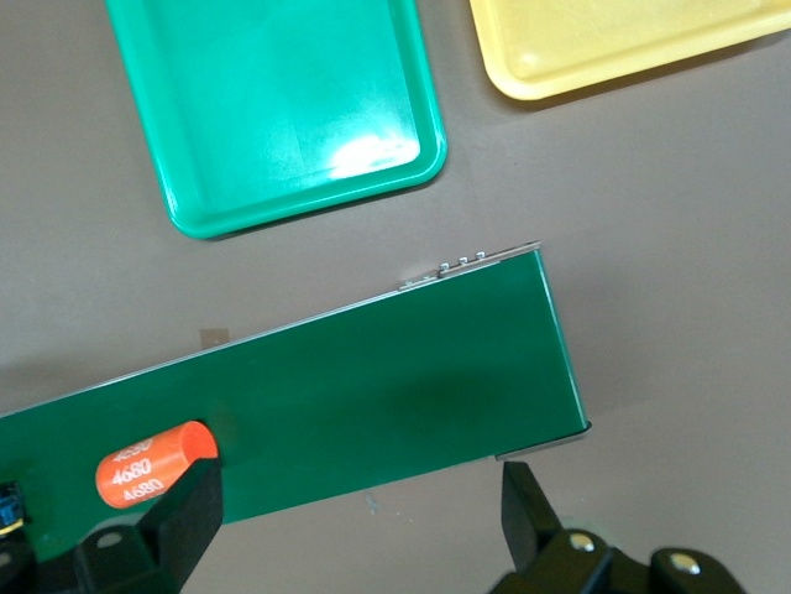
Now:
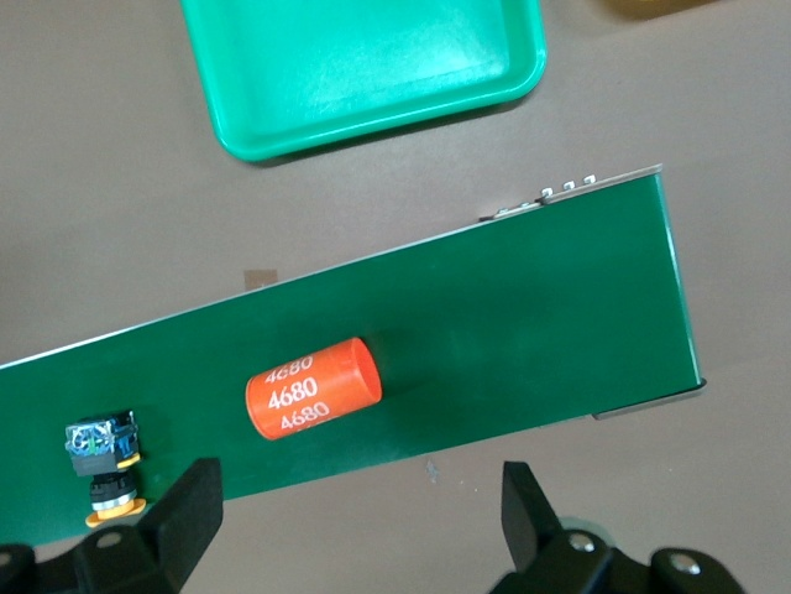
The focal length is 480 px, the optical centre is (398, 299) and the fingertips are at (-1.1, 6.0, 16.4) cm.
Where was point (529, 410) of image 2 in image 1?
[439, 452]
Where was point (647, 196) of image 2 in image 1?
[529, 268]
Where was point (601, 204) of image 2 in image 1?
[489, 277]
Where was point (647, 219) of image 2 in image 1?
[530, 288]
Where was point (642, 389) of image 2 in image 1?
[534, 433]
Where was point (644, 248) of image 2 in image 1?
[529, 312]
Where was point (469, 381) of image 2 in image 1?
[384, 429]
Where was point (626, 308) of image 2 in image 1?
[516, 364]
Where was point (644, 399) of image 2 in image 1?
[537, 442]
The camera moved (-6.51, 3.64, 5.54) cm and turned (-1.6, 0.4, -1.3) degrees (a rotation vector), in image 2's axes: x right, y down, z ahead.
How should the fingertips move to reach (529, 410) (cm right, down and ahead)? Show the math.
Match in image 1: (439, 452)
Lens distortion: small
With the camera's turn undone = (439, 452) rotated by (1.6, -0.4, 1.3) degrees = (432, 438)
Disparity in x = 432 - 529 = -97 px
Pixels from centre = 432 - 398 = 34 px
Depth = (focal length * move right - pixels from centre * move ahead) / disparity = (480 * (-6.51) - 34 * 5.54) / (-97) = (-3124.8 - 188.36) / (-97) = -3313.16 / (-97) = 34.2 cm
Right of the camera = (x - centre x) * depth / focal length = (529 - 398) * 34.2 / 480 = 9.3 cm
Down from the camera = (y - centre y) * depth / focal length = (410 - 299) * 34.2 / 480 = 7.9 cm
Offset = (right, down, depth) - fingertips = (9.3, 7.9, 34.2) - (-1.1, 6.0, 16.4) = (10.4, 1.9, 17.8) cm
Between the fingers? no
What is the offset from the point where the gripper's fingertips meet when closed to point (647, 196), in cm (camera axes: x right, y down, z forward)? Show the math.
Match in image 1: (529, 268)
Lens distortion: small
With the camera's turn undone = (529, 268) rotated by (1.6, -0.4, 1.3) degrees = (526, 258)
Disparity in x = 526 - 647 = -121 px
Pixels from centre = 526 - 398 = 128 px
Depth = (focal length * move right - pixels from centre * move ahead) / disparity = (480 * (-6.51) - 128 * 5.54) / (-121) = (-3124.8 - 709.12) / (-121) = -3833.92 / (-121) = 31.7 cm
Right of the camera ≈ 16.6 cm
Down from the camera ≈ -6.9 cm
Offset = (right, down, depth) - fingertips = (16.6, -6.9, 31.7) - (-1.1, 6.0, 16.4) = (17.7, -12.9, 15.3) cm
Between the fingers? no
